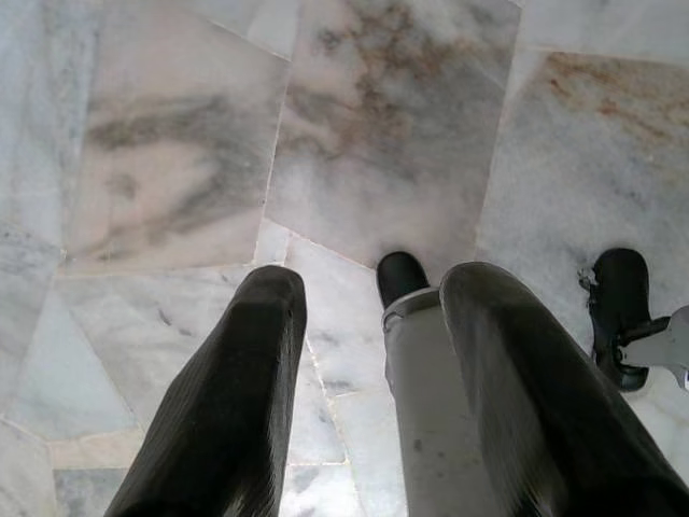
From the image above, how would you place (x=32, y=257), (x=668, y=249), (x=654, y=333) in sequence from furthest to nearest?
(x=32, y=257) → (x=668, y=249) → (x=654, y=333)

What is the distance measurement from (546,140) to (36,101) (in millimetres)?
773

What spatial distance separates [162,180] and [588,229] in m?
0.626

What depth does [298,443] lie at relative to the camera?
2.197 feet

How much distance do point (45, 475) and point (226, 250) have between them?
501 millimetres

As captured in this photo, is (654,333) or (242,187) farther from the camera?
(242,187)

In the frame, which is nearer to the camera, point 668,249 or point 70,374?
point 668,249

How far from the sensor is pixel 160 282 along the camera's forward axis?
674mm

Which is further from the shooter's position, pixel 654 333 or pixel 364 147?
pixel 364 147

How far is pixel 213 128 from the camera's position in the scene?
25.52 inches

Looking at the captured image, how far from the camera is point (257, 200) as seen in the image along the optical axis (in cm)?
64.9

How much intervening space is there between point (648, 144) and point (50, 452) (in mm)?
1036

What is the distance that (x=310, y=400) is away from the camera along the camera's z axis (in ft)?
2.169

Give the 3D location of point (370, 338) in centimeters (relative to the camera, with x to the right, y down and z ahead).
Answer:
(3.0, 11.4, 64.4)

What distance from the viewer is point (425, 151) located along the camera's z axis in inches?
24.52

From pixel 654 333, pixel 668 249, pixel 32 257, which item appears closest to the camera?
pixel 654 333

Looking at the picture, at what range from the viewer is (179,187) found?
660mm

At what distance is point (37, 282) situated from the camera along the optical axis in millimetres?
699

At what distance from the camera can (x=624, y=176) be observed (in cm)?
60.3

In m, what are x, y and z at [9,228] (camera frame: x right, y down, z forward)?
(-0.548, -0.052, 0.696)

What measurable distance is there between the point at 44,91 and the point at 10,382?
0.478m

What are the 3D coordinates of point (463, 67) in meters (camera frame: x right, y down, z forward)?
(0.159, -0.273, 0.613)

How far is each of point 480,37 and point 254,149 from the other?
358 millimetres
